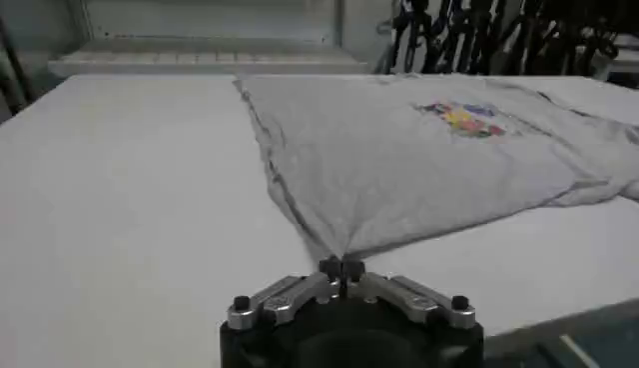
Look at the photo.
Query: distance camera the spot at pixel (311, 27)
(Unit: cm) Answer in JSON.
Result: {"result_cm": 120.4}
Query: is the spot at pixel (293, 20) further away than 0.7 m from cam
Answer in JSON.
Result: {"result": true}
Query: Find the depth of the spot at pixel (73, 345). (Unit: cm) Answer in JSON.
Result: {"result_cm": 20.4}
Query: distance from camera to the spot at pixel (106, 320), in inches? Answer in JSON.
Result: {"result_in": 8.6}
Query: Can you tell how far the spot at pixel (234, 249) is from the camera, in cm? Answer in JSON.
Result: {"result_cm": 27.6}
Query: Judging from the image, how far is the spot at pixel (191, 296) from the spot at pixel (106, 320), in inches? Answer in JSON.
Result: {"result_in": 2.1}
